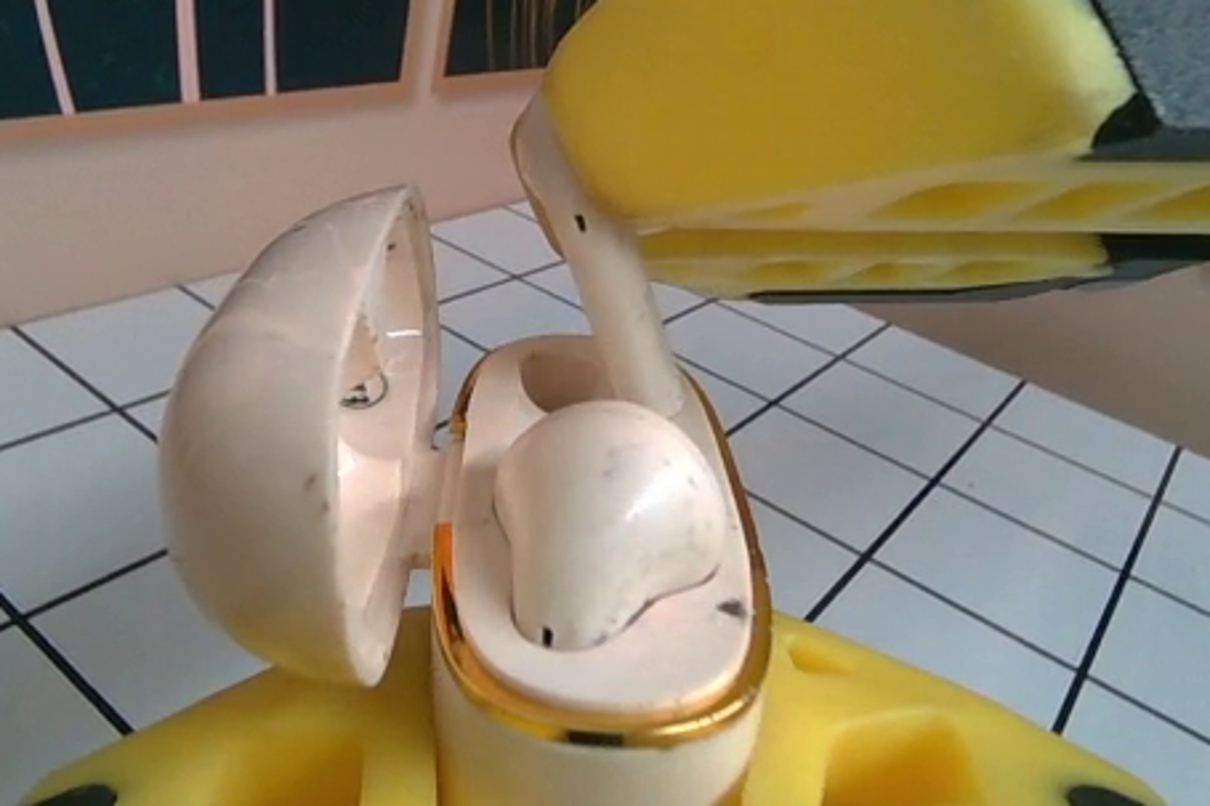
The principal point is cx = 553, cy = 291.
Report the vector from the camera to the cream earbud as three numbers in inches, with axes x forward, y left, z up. [2.5, -0.1, -0.5]
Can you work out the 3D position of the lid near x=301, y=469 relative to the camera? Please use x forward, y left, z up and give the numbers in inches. [2.3, 0.6, -0.4]
